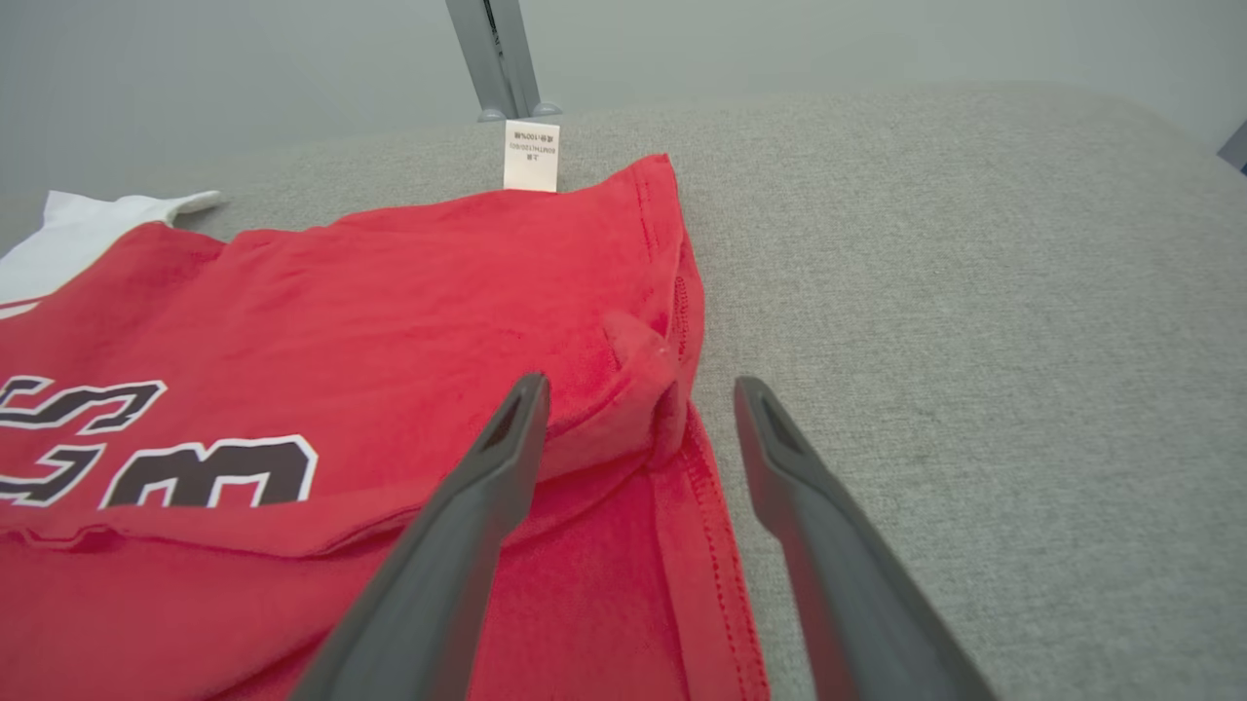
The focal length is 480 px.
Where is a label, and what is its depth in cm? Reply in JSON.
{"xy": [530, 159], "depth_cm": 23.2}
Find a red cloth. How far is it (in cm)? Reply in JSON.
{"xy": [348, 334], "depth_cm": 19.1}
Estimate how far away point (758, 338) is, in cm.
18.1
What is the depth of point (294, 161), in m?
0.305
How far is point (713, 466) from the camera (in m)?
0.143
